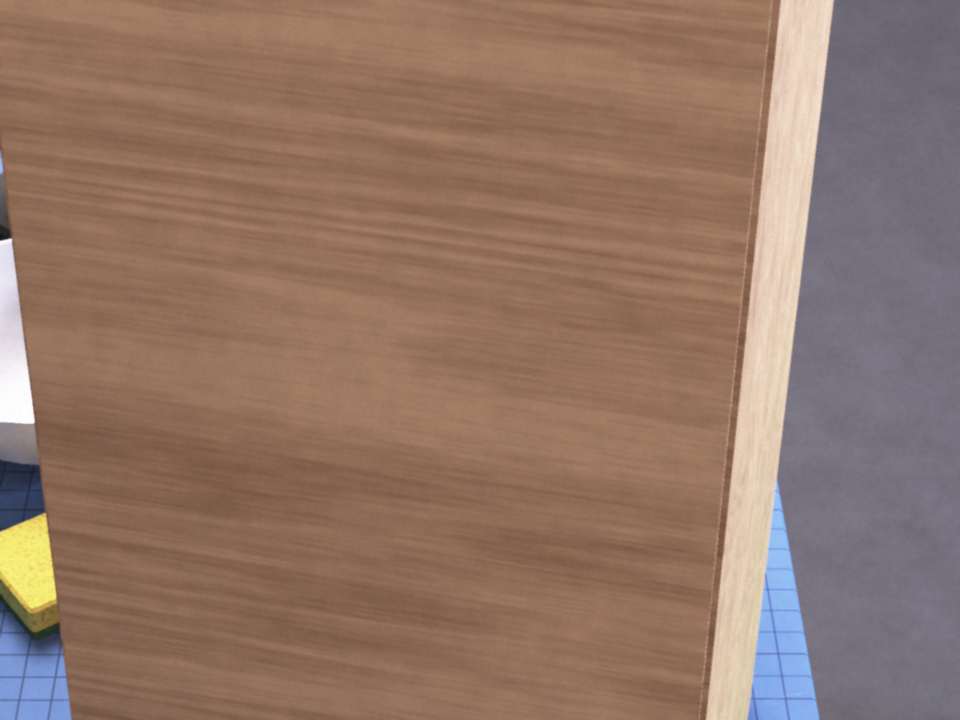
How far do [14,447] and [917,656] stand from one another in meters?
1.174

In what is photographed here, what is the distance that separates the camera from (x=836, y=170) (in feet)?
9.984

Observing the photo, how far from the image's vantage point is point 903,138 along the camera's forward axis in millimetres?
3105

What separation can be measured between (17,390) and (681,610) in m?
0.770

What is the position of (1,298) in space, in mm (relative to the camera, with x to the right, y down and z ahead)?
(-314, -40, 1590)

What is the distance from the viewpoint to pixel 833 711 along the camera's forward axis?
7.545 feet

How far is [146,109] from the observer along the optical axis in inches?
32.14

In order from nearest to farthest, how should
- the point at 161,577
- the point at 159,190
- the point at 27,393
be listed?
the point at 159,190, the point at 161,577, the point at 27,393

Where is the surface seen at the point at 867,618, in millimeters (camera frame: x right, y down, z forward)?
(385, 257, 2401)

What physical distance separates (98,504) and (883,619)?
62.14 inches

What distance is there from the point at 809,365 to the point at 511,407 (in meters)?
1.901

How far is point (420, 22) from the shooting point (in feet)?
2.532

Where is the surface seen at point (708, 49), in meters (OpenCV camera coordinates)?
(0.071, -0.097, 0.754)

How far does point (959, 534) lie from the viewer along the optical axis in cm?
250.3

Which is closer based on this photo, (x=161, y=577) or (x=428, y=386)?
(x=428, y=386)

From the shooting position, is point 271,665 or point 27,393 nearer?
point 271,665

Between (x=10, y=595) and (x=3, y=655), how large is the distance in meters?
0.036

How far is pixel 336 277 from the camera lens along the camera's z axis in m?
0.841

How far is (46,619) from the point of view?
1386 millimetres

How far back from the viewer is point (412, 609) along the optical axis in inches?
36.61

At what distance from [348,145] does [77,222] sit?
0.111 m

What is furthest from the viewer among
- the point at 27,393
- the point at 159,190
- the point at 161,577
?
the point at 27,393

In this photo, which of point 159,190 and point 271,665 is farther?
point 271,665
